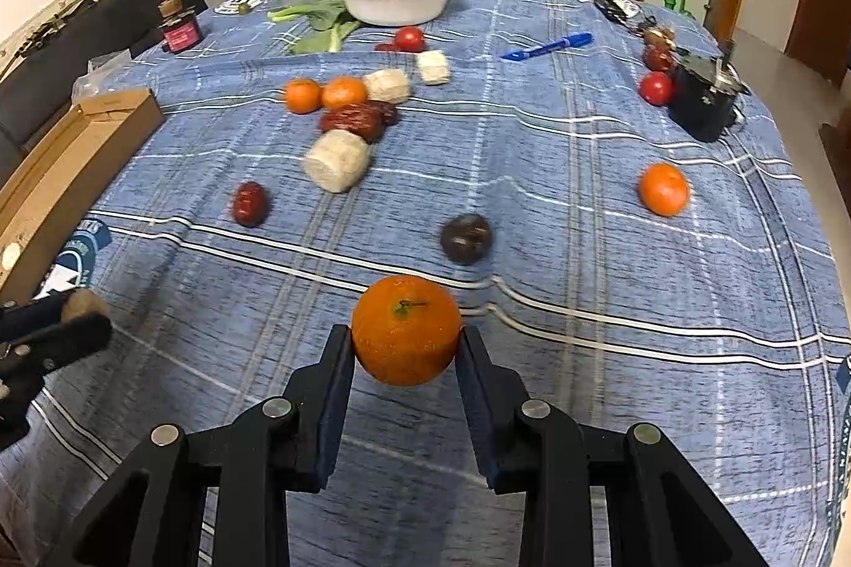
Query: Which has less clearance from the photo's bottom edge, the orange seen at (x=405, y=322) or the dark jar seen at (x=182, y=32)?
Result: the orange
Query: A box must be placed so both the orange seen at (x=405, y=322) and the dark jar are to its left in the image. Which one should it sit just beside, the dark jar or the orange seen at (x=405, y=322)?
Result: the orange
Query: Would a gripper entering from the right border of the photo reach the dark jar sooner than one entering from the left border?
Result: no
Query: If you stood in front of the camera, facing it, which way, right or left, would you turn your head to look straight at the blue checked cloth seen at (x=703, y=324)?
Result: left
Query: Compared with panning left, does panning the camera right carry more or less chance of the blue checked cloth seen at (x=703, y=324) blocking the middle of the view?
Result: more
